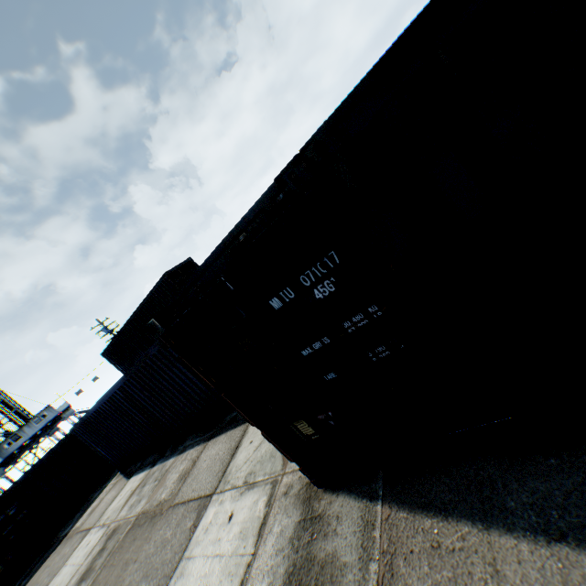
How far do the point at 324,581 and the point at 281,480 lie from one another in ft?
5.76

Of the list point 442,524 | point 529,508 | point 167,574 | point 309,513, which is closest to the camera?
point 529,508

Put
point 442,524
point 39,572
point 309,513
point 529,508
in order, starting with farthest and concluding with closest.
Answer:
1. point 39,572
2. point 309,513
3. point 442,524
4. point 529,508

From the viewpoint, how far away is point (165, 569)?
195 inches

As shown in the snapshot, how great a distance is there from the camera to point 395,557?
2.57 meters

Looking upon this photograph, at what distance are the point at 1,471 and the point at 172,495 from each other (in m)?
45.8

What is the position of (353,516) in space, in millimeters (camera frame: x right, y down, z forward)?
(656, 2412, 3156)

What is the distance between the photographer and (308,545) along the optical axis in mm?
3299

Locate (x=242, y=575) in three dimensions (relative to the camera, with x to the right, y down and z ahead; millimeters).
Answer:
(-634, 3525, 3656)

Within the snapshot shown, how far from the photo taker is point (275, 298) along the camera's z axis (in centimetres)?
267

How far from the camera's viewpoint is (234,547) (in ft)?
13.6

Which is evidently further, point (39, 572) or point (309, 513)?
point (39, 572)

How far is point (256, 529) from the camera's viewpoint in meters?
4.09

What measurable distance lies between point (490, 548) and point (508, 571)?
163 mm

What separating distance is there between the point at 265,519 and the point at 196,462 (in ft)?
14.2

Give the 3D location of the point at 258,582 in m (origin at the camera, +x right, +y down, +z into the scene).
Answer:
(-0.40, 3.36, 3.39)

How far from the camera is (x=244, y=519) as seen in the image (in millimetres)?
4465

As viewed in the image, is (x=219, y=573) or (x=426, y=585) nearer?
(x=426, y=585)

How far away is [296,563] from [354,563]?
83 centimetres

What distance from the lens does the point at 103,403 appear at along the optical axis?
36.3 ft

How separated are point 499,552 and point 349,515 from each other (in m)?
1.52

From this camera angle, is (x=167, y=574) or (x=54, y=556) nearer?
(x=167, y=574)

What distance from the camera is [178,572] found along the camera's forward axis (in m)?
4.64
